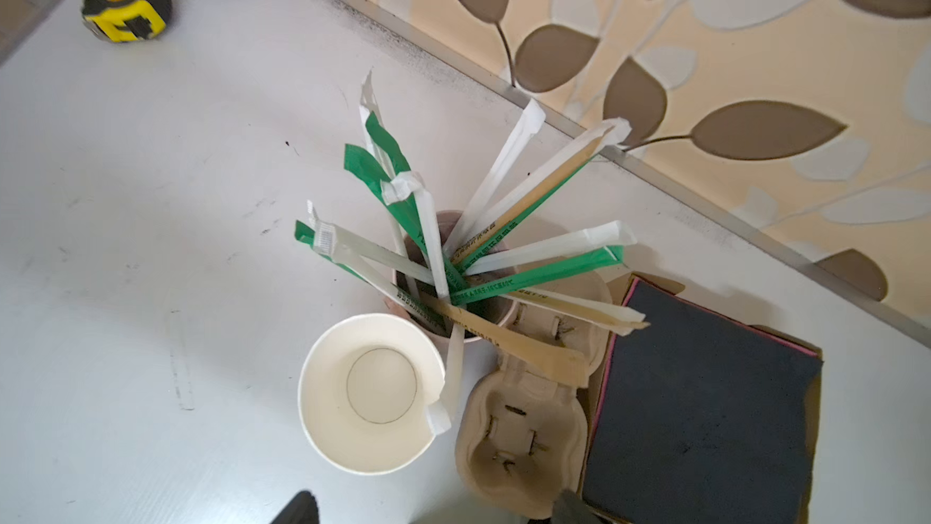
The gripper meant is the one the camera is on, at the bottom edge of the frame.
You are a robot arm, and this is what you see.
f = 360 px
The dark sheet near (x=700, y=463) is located 0.341 meters from the end effector's fingertips.
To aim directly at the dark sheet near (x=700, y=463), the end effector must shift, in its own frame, down.
